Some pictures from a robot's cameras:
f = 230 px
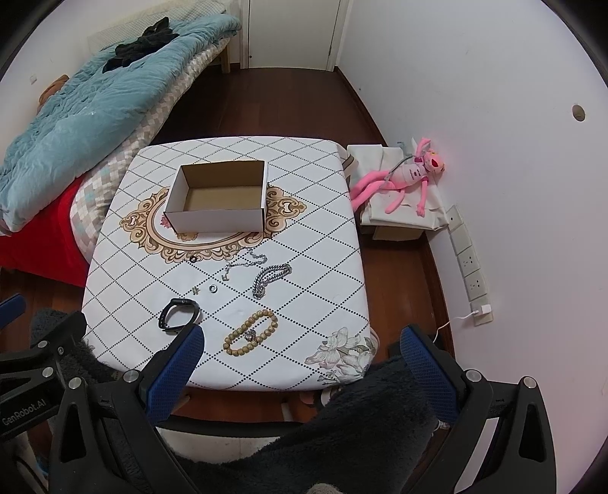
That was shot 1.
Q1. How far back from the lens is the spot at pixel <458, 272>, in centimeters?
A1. 72.2 centimetres

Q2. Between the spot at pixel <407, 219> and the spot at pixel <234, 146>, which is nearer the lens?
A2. The spot at pixel <234, 146>

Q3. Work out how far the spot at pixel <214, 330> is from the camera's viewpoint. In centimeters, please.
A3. 34.1 centimetres

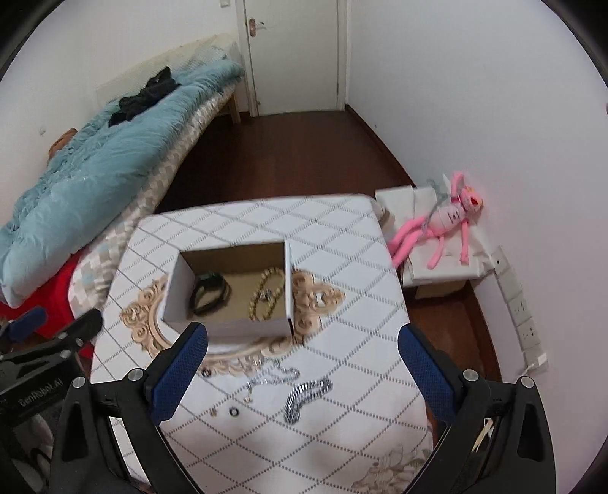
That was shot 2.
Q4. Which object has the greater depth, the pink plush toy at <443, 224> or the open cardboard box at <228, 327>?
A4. The pink plush toy

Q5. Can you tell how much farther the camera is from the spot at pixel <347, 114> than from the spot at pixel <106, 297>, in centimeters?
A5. 151.5 centimetres

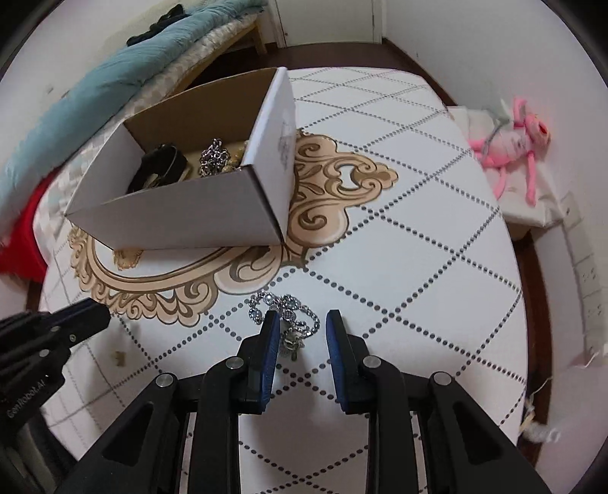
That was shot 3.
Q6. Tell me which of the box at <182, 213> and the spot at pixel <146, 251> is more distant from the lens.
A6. The spot at pixel <146, 251>

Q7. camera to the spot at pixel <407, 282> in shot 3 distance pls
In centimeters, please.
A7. 13.0 centimetres

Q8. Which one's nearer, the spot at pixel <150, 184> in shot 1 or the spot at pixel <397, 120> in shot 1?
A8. The spot at pixel <150, 184> in shot 1

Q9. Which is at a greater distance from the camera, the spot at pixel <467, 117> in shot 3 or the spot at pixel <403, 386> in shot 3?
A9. The spot at pixel <467, 117> in shot 3

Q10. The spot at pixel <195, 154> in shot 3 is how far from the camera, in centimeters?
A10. 20.2 centimetres

